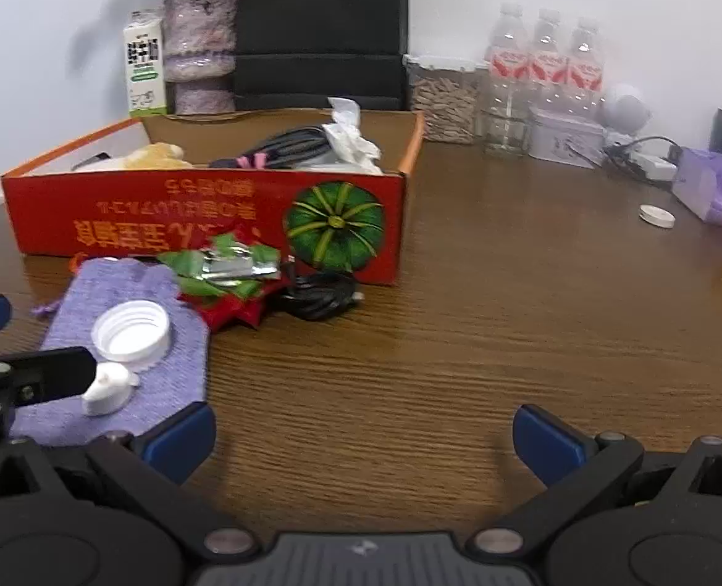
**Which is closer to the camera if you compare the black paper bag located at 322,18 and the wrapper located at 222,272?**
The wrapper.

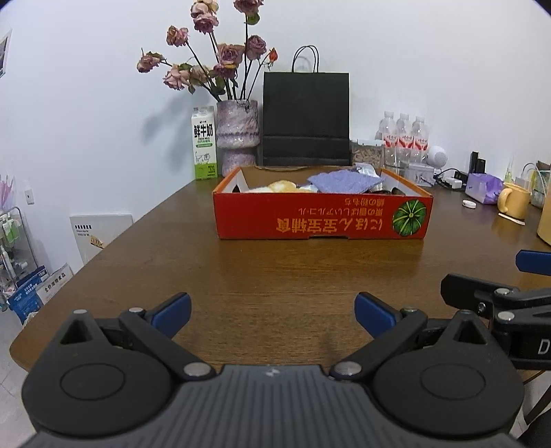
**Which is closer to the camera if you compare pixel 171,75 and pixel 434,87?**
Pixel 171,75.

